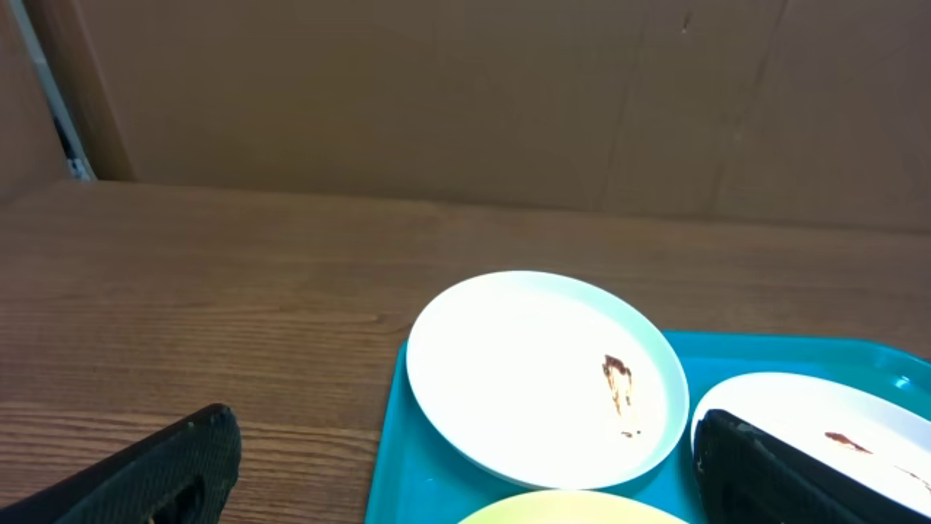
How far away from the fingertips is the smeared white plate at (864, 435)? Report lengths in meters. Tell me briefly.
0.341 m.

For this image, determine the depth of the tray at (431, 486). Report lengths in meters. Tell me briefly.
Depth: 0.265 m.

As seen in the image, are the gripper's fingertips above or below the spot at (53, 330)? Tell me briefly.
In the image, the gripper's fingertips are below the spot at (53, 330).

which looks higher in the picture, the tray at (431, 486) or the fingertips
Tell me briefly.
The fingertips are higher in the picture.

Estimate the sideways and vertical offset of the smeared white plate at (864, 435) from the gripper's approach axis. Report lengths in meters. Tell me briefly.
The gripper should go 0.258 m right and 0.162 m down.

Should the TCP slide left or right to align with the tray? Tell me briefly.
Looks like left.

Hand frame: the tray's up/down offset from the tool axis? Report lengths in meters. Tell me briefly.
Moving 0.157 m down aligns it.

